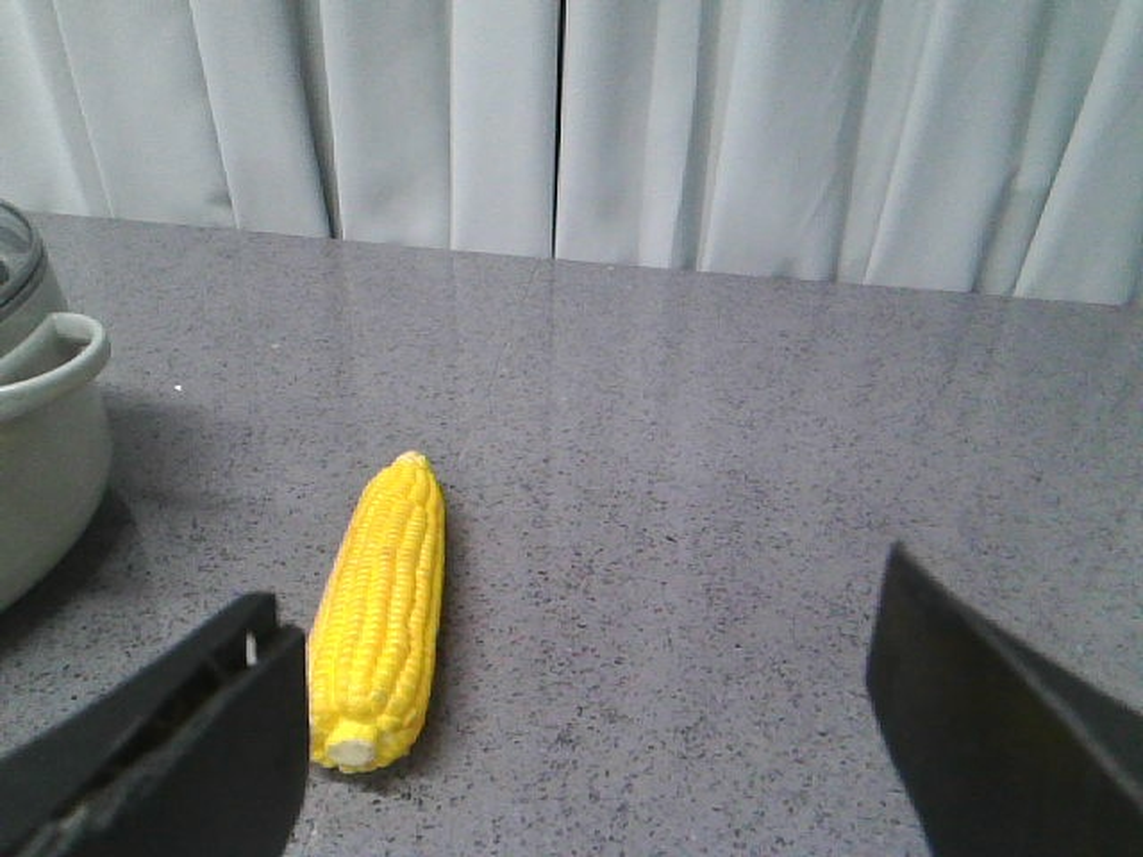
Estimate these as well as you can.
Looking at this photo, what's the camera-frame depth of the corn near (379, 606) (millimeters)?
343 millimeters
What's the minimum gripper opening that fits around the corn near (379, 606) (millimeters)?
48 millimeters
